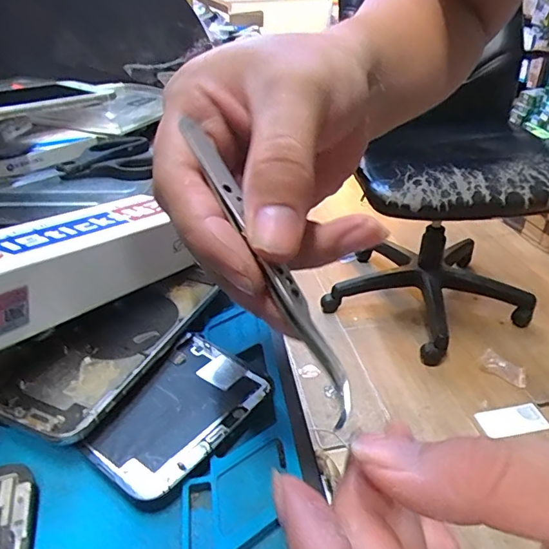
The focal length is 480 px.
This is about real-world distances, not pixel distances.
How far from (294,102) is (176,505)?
14.6 centimetres

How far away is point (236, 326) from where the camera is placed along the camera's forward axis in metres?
0.247

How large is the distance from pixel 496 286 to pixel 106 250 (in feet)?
4.920

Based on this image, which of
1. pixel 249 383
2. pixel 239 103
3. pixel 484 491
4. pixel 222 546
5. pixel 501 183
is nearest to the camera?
pixel 484 491

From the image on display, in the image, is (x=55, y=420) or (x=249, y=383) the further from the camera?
(x=249, y=383)

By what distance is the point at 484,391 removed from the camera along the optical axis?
48.63 inches

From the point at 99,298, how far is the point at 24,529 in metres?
0.094

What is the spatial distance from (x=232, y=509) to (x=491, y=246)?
5.824ft

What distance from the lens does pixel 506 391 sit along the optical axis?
123.0 cm

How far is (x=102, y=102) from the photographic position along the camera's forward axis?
398 mm

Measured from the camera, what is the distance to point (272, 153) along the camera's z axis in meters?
0.156

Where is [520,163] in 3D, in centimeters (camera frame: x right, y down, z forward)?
(58.6, -26.4, 113.6)

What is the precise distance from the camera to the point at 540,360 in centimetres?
129.8

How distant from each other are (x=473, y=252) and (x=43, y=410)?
172.0 centimetres

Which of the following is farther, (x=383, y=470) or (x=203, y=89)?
(x=203, y=89)

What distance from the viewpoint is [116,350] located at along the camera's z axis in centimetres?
22.3

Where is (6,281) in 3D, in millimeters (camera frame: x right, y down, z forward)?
(-94, 2, 168)

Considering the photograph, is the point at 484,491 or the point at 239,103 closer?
the point at 484,491

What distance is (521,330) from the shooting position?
1416 millimetres

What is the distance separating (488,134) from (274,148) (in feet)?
4.506

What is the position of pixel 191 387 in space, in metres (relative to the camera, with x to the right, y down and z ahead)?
(-0.036, 0.049, 0.208)

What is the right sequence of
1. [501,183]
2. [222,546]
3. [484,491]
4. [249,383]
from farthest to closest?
1. [501,183]
2. [249,383]
3. [222,546]
4. [484,491]

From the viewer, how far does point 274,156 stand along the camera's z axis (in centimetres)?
15.5
